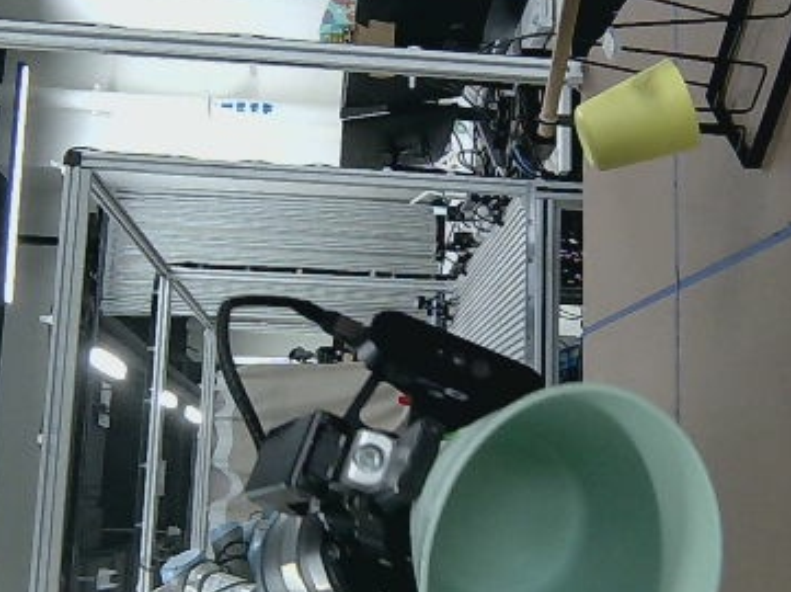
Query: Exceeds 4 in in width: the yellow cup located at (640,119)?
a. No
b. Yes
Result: a
